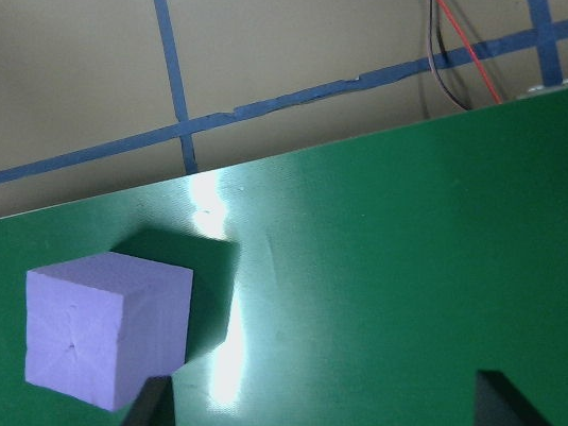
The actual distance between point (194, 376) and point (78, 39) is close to 279 mm.
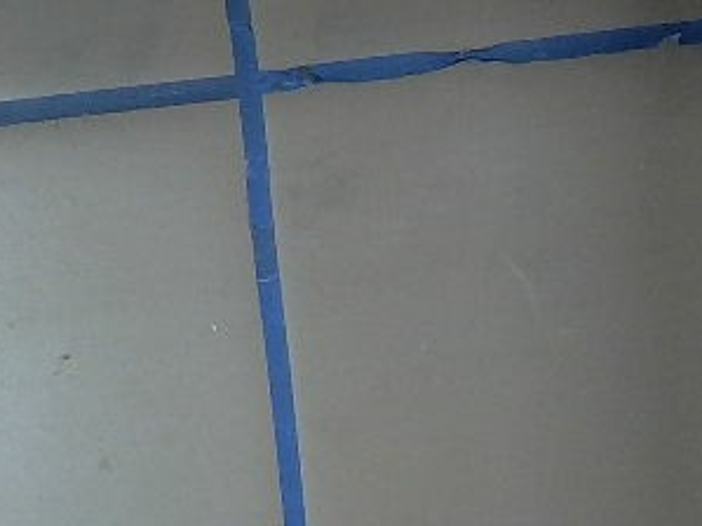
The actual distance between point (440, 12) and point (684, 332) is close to 180 mm.
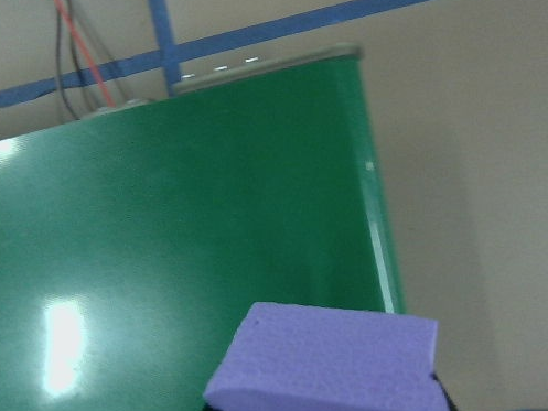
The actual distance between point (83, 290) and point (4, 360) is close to 52 mm.
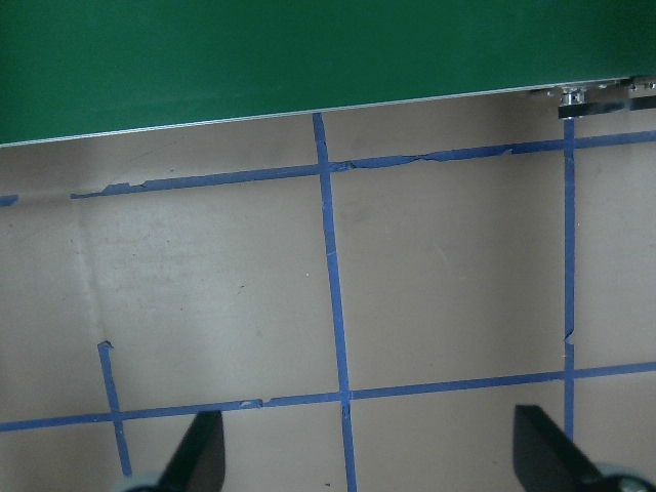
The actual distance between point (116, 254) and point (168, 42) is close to 221 mm.
